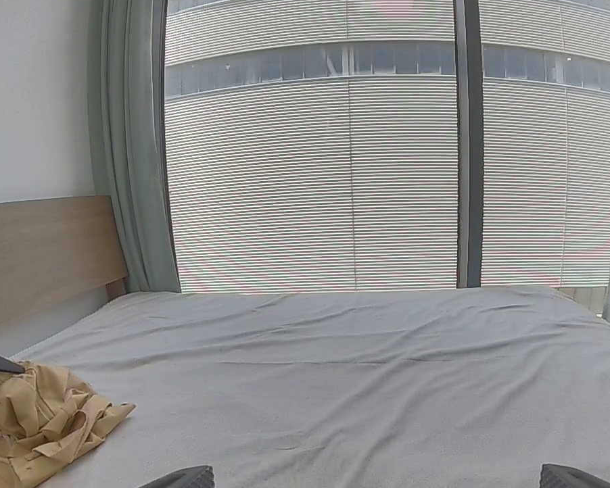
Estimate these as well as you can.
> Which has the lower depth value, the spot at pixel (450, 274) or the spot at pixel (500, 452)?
the spot at pixel (500, 452)
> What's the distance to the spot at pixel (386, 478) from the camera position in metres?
0.41 m
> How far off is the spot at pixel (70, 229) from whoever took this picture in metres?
1.37 m
